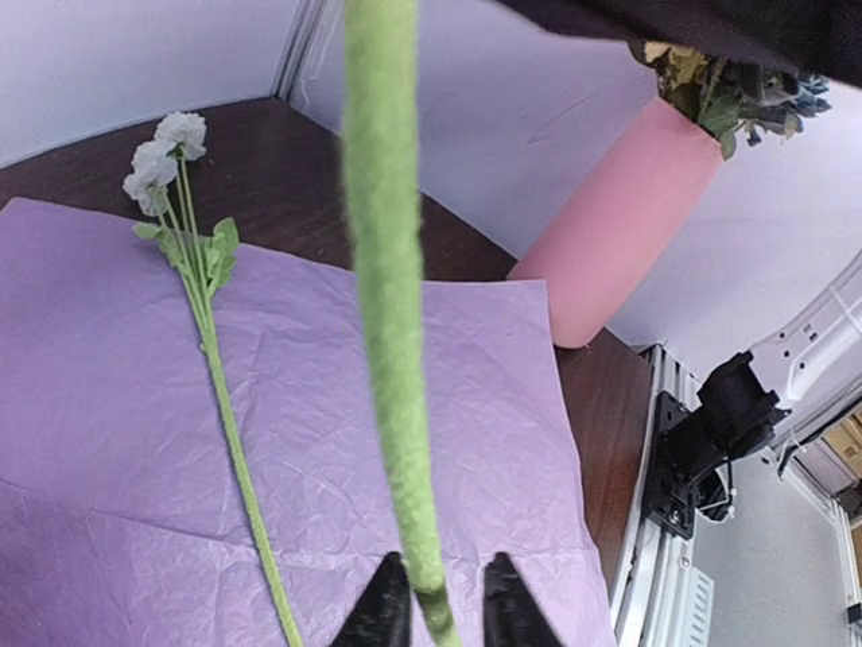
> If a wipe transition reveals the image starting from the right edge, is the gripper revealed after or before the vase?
After.
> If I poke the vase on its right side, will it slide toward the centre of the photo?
Yes.
